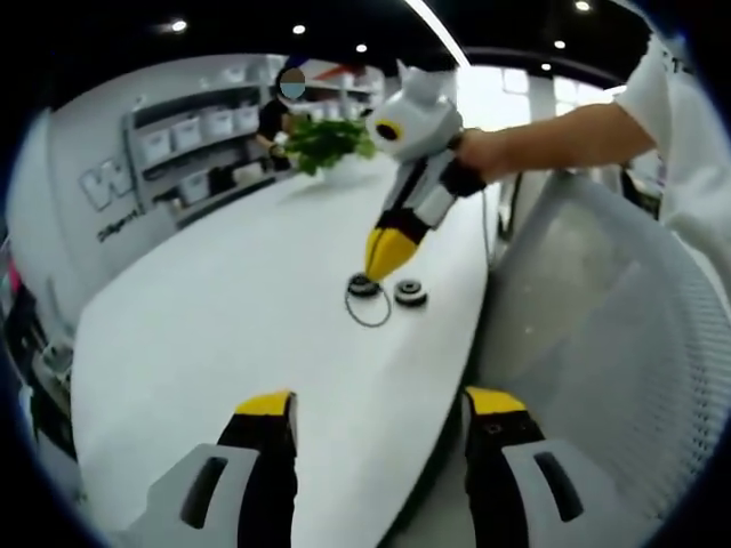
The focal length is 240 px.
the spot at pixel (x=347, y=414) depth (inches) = 7.6
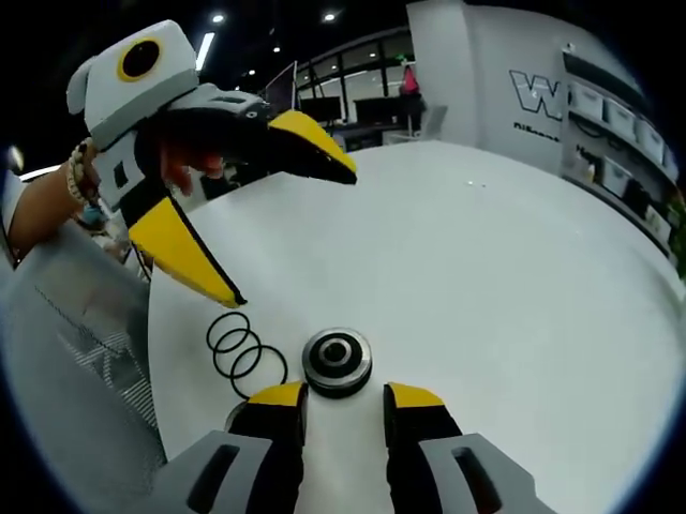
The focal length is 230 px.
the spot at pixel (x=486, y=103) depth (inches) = 49.0
